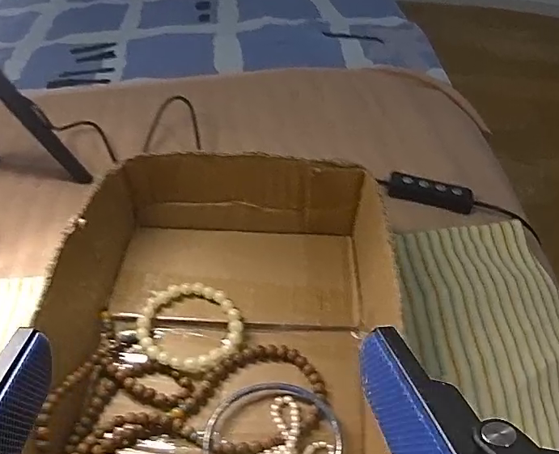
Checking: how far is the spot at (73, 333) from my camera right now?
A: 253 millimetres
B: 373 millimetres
A
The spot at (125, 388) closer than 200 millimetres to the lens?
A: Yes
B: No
B
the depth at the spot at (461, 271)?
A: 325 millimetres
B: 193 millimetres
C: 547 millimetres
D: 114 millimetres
A
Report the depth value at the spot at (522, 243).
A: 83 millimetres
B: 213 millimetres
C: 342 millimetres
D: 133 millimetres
C
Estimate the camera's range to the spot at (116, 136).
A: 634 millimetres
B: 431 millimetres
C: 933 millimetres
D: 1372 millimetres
B
